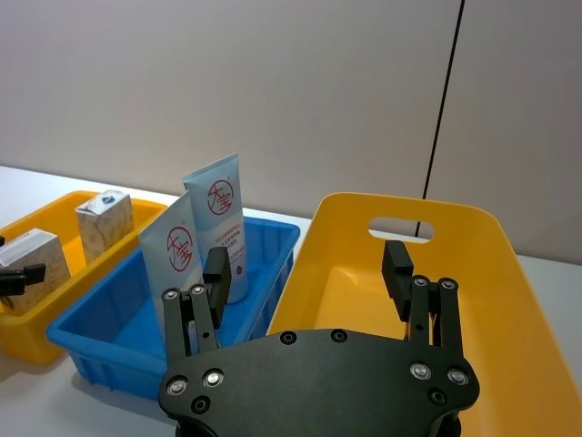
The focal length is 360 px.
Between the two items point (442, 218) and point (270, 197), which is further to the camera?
point (270, 197)

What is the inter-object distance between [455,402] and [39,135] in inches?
32.98

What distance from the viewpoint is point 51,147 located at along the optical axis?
70.8 centimetres

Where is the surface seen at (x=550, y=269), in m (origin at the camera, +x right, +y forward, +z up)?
(0.360, 0.493, -0.073)

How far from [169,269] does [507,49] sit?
0.420m

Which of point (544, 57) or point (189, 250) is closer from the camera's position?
point (189, 250)

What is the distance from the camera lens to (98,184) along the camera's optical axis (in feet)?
2.342

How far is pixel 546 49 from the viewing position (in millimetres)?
382

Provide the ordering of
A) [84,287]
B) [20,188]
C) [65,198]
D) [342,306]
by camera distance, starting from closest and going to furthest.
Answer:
[84,287] < [342,306] < [65,198] < [20,188]

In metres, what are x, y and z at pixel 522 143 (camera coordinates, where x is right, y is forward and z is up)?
(0.285, 0.439, 0.091)

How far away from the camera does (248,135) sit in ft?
1.828

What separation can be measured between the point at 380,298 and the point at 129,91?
19.90 inches

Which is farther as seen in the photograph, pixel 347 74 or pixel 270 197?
pixel 270 197

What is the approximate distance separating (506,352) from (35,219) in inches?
21.43

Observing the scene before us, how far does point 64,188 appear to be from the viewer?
2.271ft

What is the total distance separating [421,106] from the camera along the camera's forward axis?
0.452 metres

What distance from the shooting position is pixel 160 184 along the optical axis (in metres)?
0.677

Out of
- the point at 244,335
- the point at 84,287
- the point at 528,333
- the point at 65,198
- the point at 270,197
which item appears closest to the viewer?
the point at 528,333

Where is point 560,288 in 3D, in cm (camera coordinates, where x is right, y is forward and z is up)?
(35.0, 46.1, -9.3)

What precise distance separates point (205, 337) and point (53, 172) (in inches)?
30.70

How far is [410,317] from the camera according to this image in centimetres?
14.4

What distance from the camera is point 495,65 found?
0.403m

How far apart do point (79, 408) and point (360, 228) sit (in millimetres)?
339
